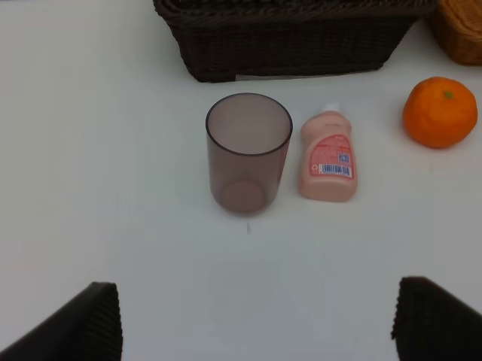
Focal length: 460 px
> Give the 3D coordinates of the mauve cup relative to the camera origin, in meters, with the axis convention x right, y down, z forward.
[0.003, -0.048, 0.375]
> Taking the camera as the origin, where is the pink bottle? Express it as x, y, z in meters along x right, y down, z forward.
[0.076, -0.005, 0.414]
